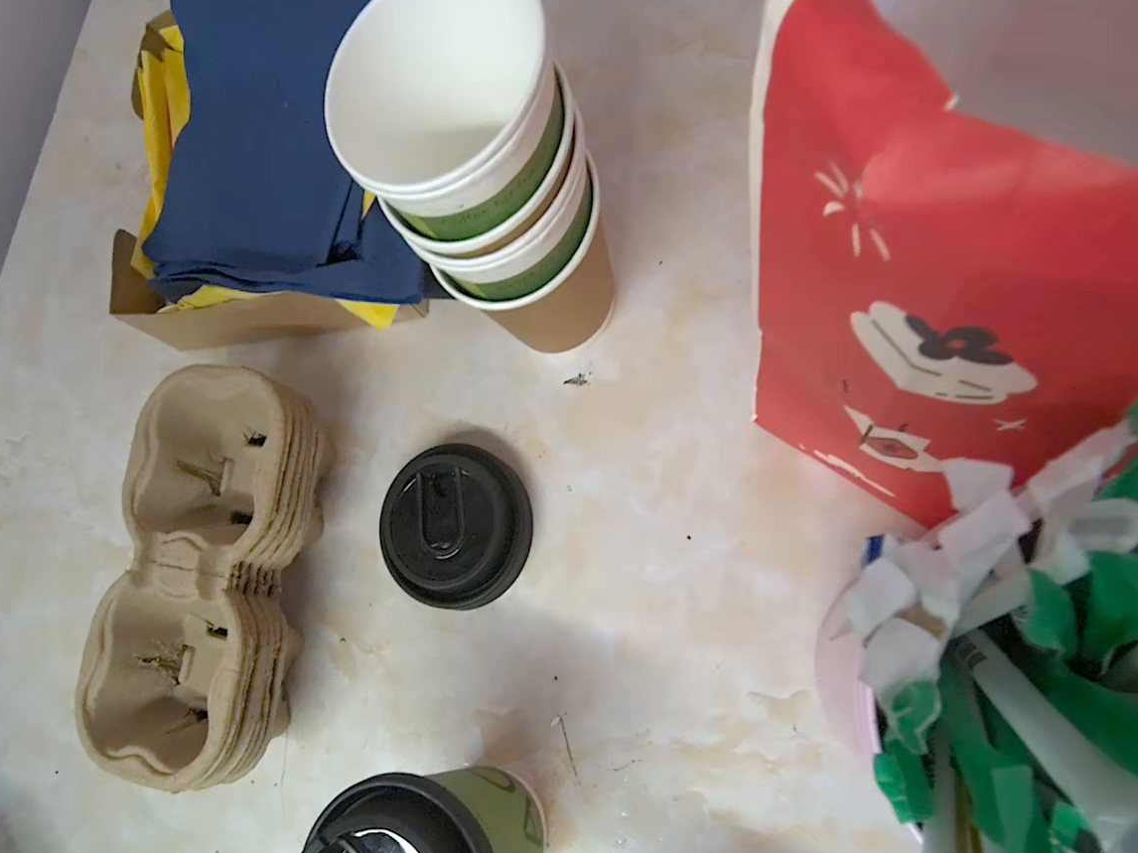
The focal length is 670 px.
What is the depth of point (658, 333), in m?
0.38
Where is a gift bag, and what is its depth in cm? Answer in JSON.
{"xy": [1000, 276], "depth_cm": 11.2}
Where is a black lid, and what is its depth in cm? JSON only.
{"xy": [458, 516], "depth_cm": 36.9}
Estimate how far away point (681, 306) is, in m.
0.37
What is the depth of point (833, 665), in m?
0.32
